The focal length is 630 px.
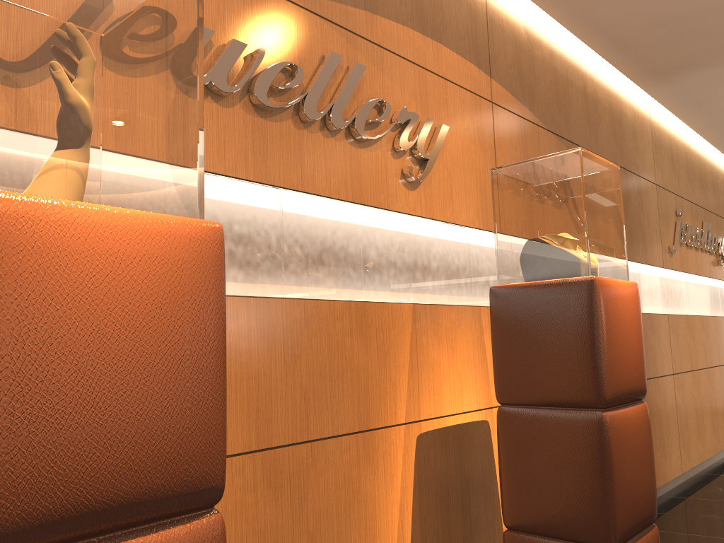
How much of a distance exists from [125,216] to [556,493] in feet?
6.51

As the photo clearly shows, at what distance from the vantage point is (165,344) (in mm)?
978

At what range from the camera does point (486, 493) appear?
3.06 meters

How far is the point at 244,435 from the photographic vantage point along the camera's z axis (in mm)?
2052

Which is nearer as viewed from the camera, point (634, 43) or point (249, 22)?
point (249, 22)

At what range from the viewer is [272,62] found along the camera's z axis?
2.32 metres

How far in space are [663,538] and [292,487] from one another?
293cm

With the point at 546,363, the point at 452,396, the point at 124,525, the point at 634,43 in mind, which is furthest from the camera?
the point at 634,43

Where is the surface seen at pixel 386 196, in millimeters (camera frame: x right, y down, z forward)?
(106, -328, 2730)

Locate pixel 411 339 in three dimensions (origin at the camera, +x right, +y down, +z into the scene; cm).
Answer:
(22, 30, 275)

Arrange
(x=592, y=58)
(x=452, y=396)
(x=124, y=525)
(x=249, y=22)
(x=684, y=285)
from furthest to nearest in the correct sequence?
(x=684, y=285) > (x=592, y=58) > (x=452, y=396) > (x=249, y=22) > (x=124, y=525)

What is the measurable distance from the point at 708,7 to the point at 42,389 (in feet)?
14.6

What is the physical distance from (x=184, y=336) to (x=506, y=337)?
176cm

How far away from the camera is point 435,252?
297 cm

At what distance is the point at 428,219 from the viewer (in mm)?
2955

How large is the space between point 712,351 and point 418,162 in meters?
4.92

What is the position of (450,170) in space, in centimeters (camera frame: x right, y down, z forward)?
(44, -51, 313)

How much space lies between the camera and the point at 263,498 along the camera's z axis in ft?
6.83

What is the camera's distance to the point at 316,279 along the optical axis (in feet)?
7.79

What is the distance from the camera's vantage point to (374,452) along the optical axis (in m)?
2.50

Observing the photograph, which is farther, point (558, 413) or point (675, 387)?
point (675, 387)

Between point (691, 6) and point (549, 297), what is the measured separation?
106 inches

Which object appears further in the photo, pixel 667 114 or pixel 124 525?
pixel 667 114
